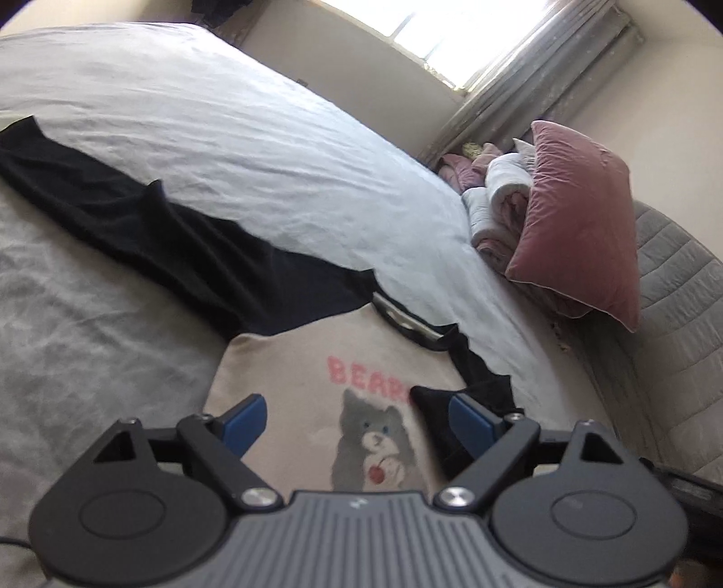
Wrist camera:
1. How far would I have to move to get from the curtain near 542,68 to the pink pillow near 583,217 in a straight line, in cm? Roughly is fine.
~176cm
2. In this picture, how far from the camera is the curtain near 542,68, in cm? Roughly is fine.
~152cm
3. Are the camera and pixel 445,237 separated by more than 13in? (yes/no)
yes
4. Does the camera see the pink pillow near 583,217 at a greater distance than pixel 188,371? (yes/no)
yes
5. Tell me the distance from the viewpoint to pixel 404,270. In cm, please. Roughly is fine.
~51cm
